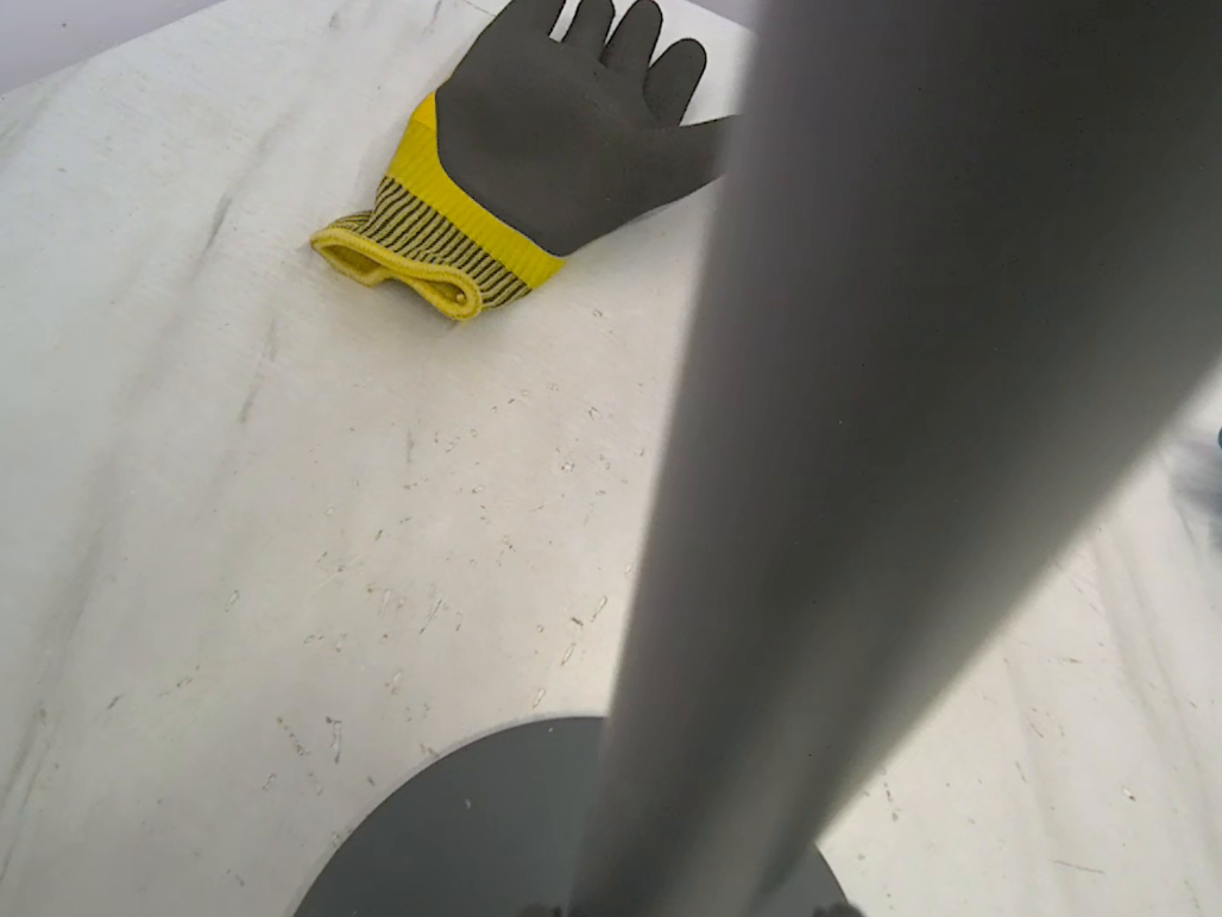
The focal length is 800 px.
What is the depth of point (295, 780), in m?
0.200
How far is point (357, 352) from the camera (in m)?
0.282
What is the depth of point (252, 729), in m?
0.205
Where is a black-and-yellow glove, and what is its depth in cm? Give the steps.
Position in the image: (546, 144)
Opposite edges: (439, 87), (607, 232)
Size in the image = sqrt((607 - 439)^2 + (232 - 87)^2) = 222 px
True size ≈ 9.0 cm
Depth = focal length * true size / size in the image = 800 * 9.0 / 222 = 32.4 cm
